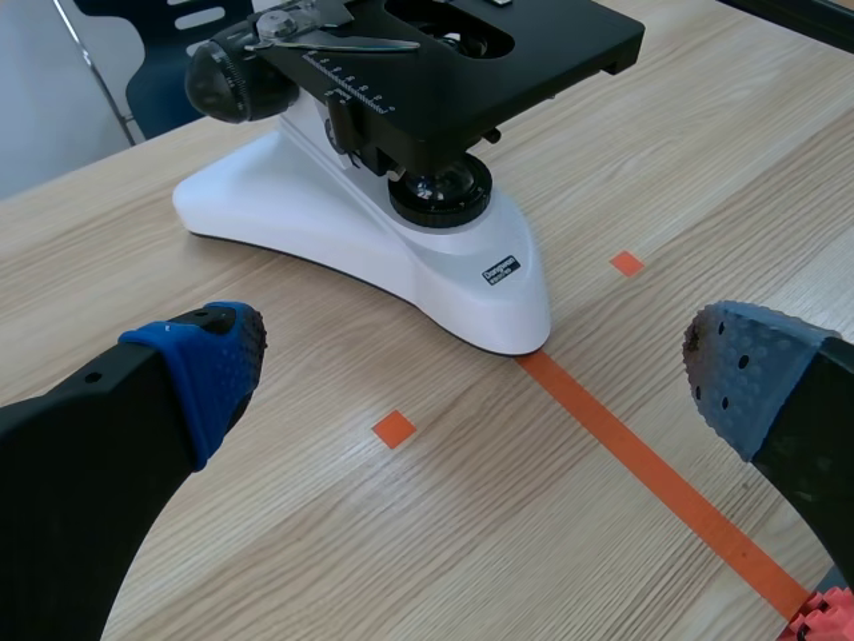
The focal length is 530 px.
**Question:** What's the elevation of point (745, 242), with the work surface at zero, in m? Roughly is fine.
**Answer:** 0.00 meters

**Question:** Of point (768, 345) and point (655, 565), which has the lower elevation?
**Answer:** point (655, 565)

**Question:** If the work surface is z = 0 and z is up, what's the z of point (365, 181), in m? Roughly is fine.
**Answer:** 0.07 meters

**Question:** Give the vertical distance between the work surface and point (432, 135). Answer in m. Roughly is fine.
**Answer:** 0.18 meters

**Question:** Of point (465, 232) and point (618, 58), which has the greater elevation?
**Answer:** point (618, 58)

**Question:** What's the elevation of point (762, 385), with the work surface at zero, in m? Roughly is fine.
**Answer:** 0.22 meters

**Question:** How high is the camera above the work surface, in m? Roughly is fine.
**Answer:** 0.30 meters

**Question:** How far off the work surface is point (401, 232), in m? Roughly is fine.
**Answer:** 0.07 meters

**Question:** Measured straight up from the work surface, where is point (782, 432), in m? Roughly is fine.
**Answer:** 0.22 meters

